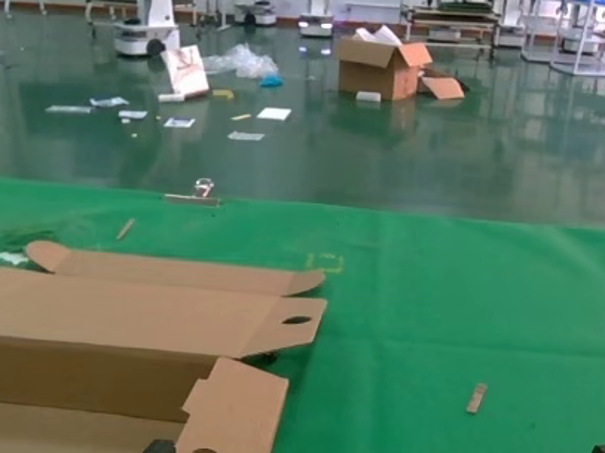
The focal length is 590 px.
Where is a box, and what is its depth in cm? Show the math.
Position in the image: (385, 70)
Edge pixels: (339, 66), (420, 73)
Span in the image = √((420 - 339)² + (73 - 66)²) = 81 px
Actual span ≈ 57.9 cm
Depth = focal length · actual span / span in the image = 590 · 57.9 / 81 = 421.7 cm
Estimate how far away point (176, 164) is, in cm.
282.5
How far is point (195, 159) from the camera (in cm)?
289.6
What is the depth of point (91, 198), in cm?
74.5
